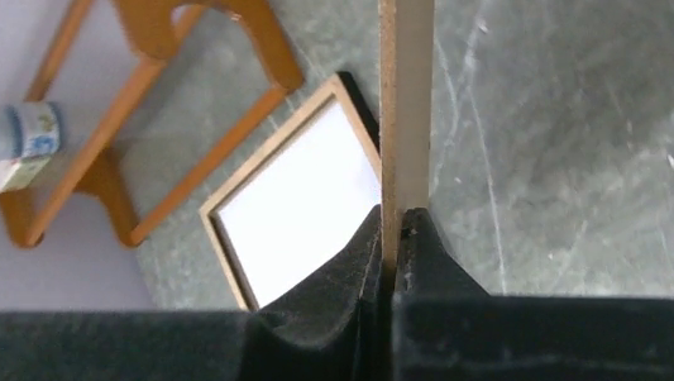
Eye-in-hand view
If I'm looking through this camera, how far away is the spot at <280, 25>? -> about 634 mm
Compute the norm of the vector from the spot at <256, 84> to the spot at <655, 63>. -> about 462 mm
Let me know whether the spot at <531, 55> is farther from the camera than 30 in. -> nope
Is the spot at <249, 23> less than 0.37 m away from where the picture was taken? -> nope
